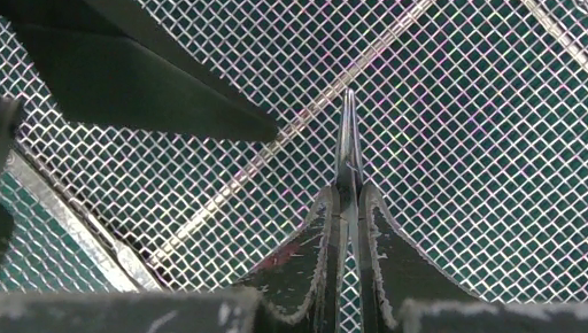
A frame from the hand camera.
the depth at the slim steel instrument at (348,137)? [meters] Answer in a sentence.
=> The estimated depth of the slim steel instrument at (348,137) from the camera is 0.134 m.
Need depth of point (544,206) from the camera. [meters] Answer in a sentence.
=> The photo places point (544,206) at a depth of 0.198 m.
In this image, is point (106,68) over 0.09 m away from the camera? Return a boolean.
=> true
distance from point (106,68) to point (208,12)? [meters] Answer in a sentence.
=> The distance of point (106,68) from point (208,12) is about 0.075 m.
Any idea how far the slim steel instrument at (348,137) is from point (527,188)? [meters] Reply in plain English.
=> Straight-line distance, the slim steel instrument at (348,137) to point (527,188): 0.107 m.
